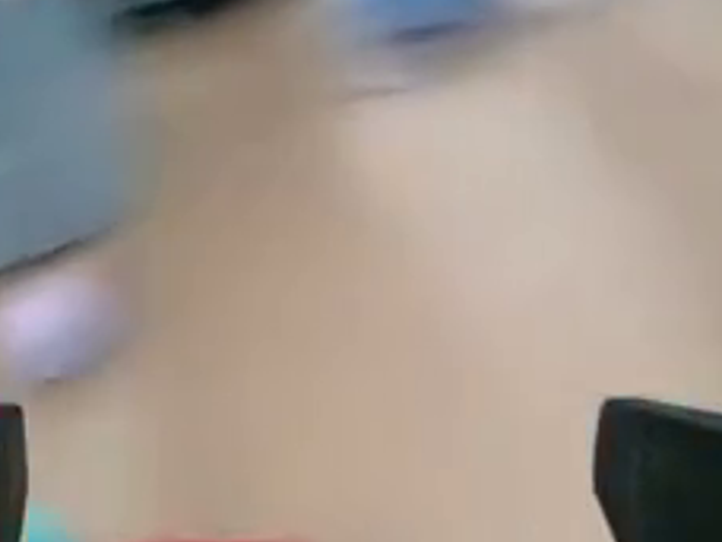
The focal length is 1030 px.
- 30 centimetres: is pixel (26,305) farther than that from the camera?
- Yes.
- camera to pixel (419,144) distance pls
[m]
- 0.462 metres.
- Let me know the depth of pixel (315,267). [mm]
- 428 millimetres.
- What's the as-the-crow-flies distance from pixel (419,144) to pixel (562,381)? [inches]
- 6.0 inches.
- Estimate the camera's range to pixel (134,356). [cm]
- 42.6 centimetres.
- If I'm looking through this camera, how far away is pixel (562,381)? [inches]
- 13.6 inches.
